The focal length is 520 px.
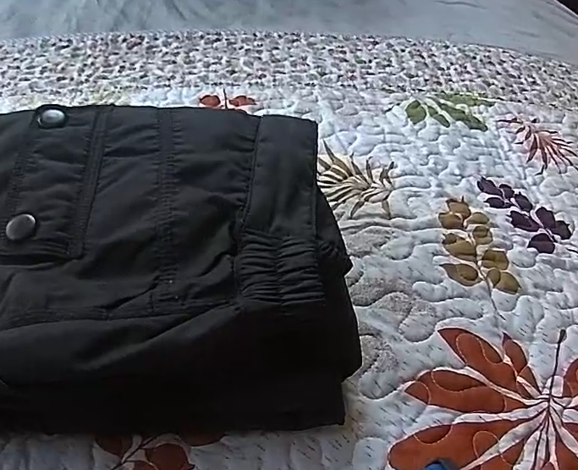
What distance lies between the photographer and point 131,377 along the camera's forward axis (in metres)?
0.202

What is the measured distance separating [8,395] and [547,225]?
0.389 meters

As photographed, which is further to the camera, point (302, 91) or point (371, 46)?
point (371, 46)

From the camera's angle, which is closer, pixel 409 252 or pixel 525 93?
pixel 409 252

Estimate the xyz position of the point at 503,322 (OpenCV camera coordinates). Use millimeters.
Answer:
(139, 51, 312)

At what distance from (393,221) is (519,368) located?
0.454 ft

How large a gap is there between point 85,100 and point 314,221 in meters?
0.349

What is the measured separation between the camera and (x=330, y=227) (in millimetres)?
269

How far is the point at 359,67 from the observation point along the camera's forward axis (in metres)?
0.569

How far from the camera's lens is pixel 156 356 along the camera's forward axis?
0.203 meters

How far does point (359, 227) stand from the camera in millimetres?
368

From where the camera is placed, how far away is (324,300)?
22.5 cm

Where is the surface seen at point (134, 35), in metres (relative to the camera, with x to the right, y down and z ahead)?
(-0.191, -0.267, 0.627)

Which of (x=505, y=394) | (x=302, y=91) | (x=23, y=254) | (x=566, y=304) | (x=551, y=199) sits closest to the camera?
(x=23, y=254)

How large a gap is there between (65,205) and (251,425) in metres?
0.149

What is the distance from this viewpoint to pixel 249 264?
23.6cm

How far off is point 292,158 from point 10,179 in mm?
160

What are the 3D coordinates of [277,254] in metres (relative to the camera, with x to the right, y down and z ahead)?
(-0.005, 0.009, 0.239)

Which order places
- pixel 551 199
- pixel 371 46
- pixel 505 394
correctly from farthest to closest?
pixel 371 46 → pixel 551 199 → pixel 505 394

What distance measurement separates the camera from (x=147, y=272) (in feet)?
0.772

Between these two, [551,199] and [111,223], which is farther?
[551,199]

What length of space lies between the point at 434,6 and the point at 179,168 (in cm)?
67.0

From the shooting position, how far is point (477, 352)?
0.293 meters
